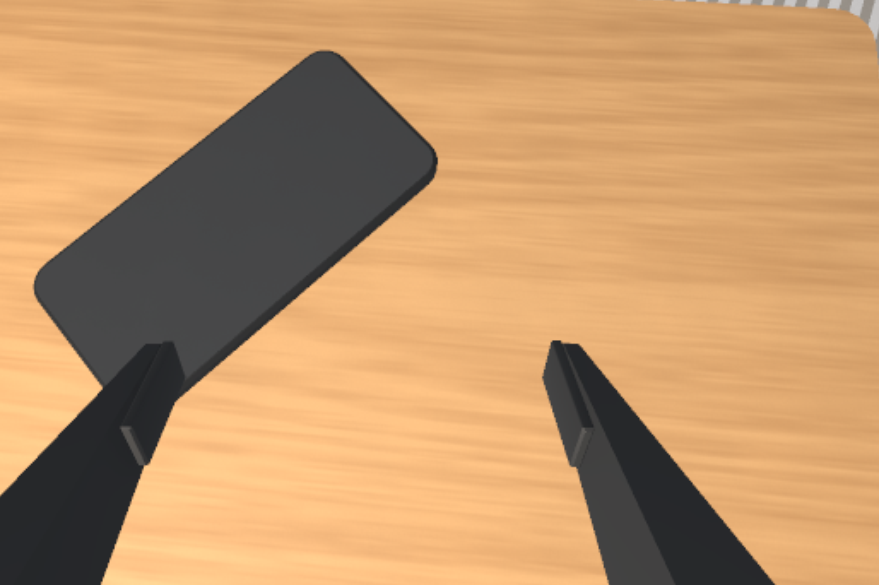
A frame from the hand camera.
The straight-line distance between the gripper tips and the phone is ten centimetres.
Only counting the approach direction, pixel (x=666, y=122) is forward of the fingertip plane by twelve centimetres.
Horizontally, pixel (x=666, y=122) is offset from the gripper to the right.
